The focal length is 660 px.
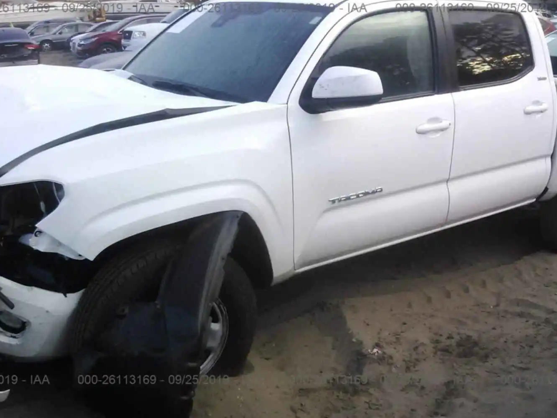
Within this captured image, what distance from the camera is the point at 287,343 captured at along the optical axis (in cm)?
375

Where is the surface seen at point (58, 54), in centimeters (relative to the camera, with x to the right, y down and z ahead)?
(-973, -684, 2949)

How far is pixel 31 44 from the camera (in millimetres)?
18771

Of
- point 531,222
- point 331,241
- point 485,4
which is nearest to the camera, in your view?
point 331,241

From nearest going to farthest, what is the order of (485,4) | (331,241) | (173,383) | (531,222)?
(173,383)
(331,241)
(485,4)
(531,222)

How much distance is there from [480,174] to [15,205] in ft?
8.98

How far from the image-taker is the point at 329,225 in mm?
3416

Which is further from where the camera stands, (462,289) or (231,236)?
(462,289)

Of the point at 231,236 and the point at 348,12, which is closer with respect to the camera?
the point at 231,236

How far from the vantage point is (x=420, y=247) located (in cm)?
510

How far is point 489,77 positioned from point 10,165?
291cm

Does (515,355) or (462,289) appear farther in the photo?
(462,289)

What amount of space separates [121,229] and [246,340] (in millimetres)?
910

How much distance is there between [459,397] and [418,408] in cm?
25

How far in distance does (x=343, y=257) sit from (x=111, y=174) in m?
1.48

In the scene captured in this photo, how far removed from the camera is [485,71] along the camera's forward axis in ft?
13.5

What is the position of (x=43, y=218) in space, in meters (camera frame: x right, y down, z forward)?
(-0.89, 0.04, 2.50)

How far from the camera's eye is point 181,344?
99.4 inches

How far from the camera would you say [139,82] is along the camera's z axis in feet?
12.5

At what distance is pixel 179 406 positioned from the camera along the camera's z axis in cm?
261

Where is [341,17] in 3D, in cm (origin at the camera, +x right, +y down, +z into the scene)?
(33, -100, 350)

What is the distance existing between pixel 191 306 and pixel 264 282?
804 mm

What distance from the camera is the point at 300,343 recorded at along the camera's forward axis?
3.76 m
